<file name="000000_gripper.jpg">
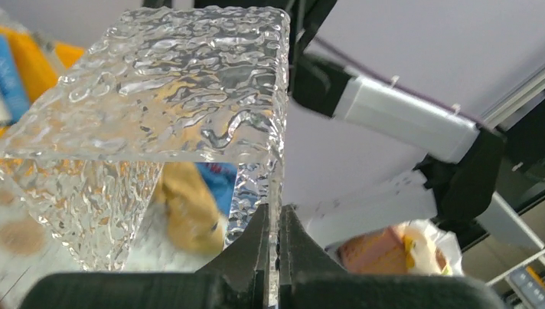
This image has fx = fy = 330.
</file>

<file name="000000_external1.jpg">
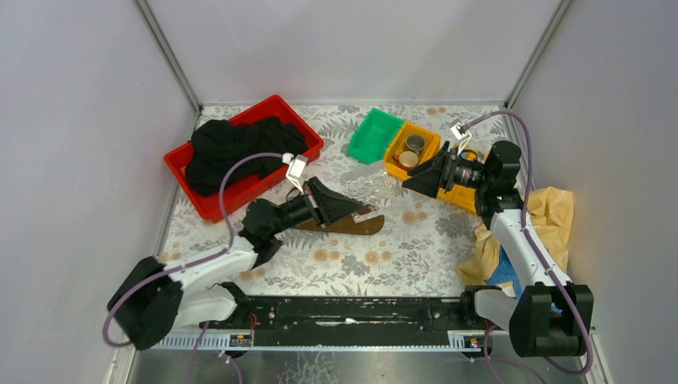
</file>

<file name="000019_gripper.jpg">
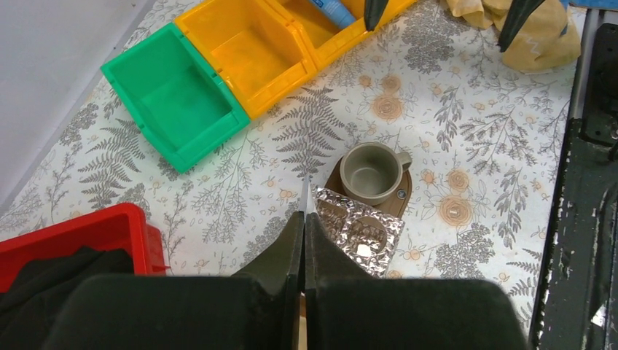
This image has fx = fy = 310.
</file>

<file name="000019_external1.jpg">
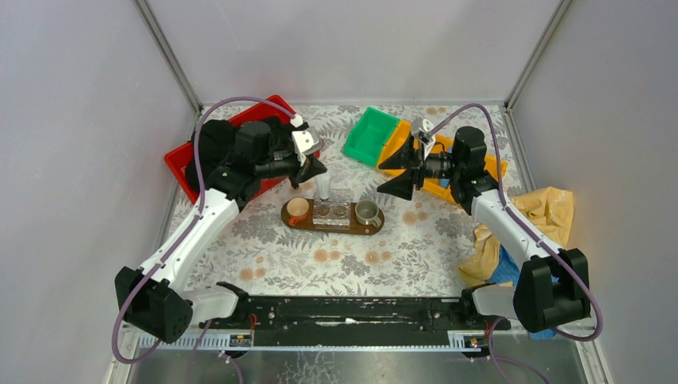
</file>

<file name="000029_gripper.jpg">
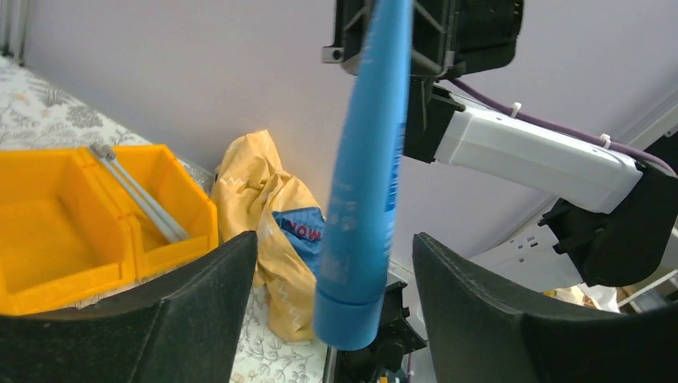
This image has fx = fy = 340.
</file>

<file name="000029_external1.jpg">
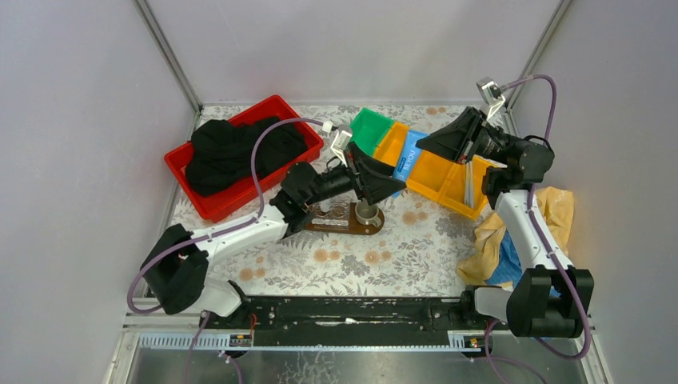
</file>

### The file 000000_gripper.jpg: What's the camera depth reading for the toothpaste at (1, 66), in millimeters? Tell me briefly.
The toothpaste at (1, 66) sits about 429 millimeters away.

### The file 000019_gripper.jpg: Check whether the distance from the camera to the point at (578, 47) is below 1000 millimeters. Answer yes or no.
yes

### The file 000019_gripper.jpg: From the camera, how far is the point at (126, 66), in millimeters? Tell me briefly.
440 millimeters from the camera.

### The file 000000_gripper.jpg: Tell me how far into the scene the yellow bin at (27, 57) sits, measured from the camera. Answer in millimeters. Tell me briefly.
456 millimeters, roughly.

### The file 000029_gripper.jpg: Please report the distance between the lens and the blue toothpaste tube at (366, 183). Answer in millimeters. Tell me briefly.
Around 118 millimeters.

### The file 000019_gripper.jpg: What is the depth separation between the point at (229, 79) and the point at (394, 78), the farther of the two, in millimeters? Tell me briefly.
Roughly 66 millimeters.

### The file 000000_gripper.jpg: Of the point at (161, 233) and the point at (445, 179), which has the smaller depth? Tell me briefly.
It looks like the point at (445, 179) is nearer.

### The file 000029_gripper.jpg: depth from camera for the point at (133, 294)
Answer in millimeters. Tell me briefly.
Approximately 80 millimeters.

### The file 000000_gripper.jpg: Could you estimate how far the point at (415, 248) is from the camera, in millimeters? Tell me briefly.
Its depth is about 746 millimeters.

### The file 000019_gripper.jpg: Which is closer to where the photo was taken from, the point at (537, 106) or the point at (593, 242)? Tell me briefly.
Closer: the point at (593, 242)

